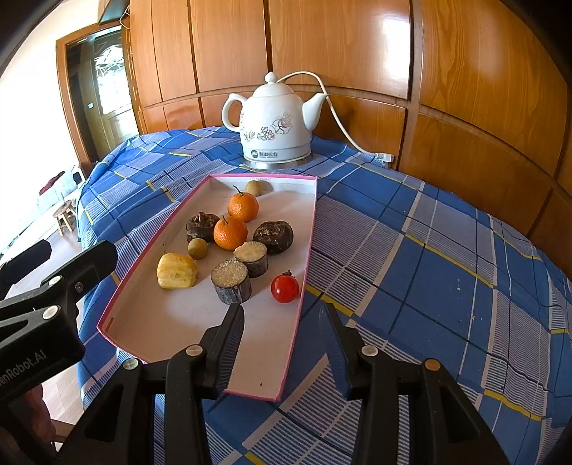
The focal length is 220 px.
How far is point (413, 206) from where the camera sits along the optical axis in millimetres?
324

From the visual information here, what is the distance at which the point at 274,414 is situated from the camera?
0.442ft

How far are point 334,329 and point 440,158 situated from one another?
18.78 inches

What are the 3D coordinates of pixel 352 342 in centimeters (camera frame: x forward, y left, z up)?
(8.2, -2.9, -3.8)

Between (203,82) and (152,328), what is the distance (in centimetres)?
85.3

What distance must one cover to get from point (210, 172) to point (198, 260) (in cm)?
26.1

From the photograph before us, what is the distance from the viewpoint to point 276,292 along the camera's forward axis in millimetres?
196

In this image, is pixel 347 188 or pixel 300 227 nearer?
pixel 300 227

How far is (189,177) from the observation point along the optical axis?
0.40m

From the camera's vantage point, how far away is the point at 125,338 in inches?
6.84

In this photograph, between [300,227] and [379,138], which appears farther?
[379,138]

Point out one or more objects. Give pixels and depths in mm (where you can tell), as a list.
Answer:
- pink-rimmed tray [307, 229]
- tabletop [429, 250]: 253 mm

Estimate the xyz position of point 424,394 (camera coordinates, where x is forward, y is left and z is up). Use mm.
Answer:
(51, -49, -50)

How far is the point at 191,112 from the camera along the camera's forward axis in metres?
0.77

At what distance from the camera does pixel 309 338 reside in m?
0.18

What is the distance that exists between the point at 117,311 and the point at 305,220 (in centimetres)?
25.6

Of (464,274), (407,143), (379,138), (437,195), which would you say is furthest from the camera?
(379,138)

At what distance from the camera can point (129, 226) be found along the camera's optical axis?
0.31m
